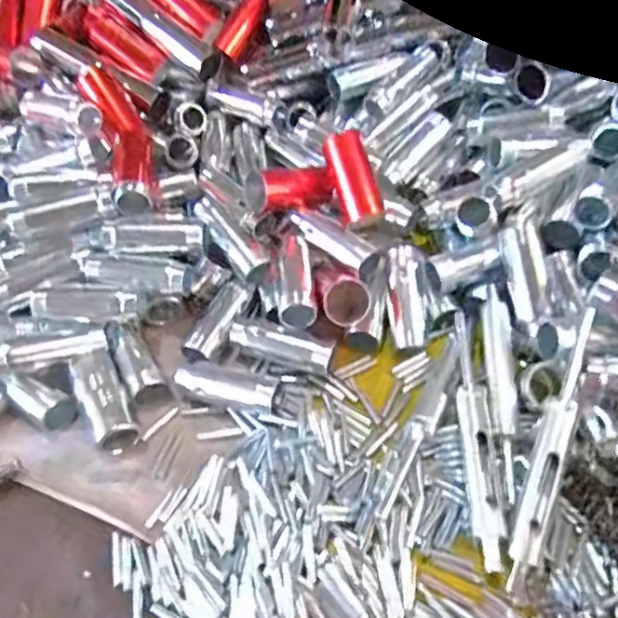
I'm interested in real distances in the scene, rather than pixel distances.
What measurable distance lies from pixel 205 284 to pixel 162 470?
13.8cm

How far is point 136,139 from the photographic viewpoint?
1.413 ft

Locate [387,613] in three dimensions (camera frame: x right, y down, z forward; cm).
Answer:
(3.9, 15.1, 28.5)

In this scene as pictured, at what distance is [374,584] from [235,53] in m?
0.423

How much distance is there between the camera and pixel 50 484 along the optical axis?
344 mm

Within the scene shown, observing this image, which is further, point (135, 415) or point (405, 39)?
point (405, 39)

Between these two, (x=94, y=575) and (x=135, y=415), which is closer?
(x=94, y=575)

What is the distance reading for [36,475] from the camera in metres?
0.346

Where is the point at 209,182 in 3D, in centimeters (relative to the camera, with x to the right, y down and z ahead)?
(-7.7, -9.8, 45.3)

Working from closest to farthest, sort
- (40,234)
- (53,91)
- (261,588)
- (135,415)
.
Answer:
1. (261,588)
2. (135,415)
3. (40,234)
4. (53,91)

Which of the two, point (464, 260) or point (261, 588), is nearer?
point (261, 588)

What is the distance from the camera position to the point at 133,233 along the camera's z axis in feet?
1.321

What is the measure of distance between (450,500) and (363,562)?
6.2 cm

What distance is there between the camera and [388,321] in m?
0.395

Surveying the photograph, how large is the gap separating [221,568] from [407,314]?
0.191 metres

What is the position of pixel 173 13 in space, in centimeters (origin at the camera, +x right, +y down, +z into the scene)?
(-11.6, -25.4, 50.1)

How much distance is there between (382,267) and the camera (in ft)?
1.321

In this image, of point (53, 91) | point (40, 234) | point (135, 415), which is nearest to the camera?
point (135, 415)

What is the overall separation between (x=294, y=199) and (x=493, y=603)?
0.931 ft

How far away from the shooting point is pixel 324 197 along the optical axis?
1.476 ft

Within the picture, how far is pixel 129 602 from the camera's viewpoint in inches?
11.79

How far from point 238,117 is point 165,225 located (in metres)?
0.139

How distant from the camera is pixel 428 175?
1.463ft
